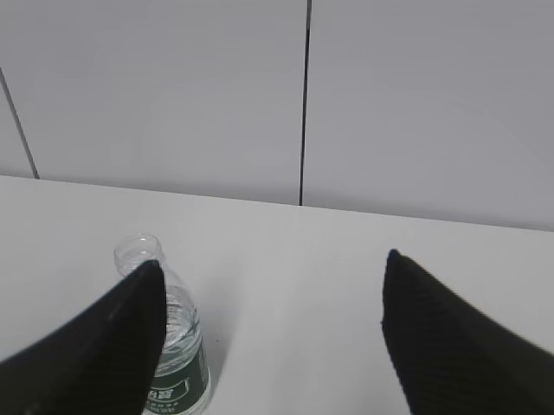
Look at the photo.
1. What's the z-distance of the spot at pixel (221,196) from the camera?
Approx. 648 mm
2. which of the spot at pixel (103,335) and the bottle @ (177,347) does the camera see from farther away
The bottle @ (177,347)
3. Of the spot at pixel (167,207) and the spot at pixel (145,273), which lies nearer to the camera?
The spot at pixel (145,273)
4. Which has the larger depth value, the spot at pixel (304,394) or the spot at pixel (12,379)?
The spot at pixel (304,394)
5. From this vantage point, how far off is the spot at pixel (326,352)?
Approx. 411 mm
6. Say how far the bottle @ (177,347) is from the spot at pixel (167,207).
Approx. 323 mm
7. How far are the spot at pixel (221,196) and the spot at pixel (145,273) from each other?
Approx. 545 mm
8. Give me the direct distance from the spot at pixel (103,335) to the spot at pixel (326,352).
Approx. 363 mm
